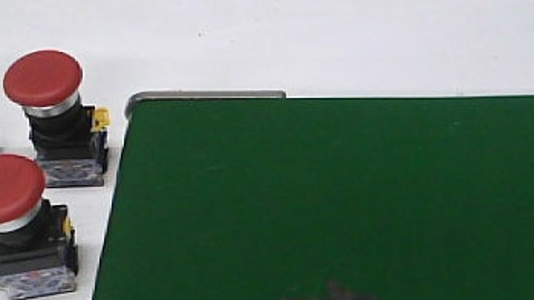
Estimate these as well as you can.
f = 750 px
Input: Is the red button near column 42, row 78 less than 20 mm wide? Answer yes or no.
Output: No.
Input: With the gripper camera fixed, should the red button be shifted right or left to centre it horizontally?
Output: Right.
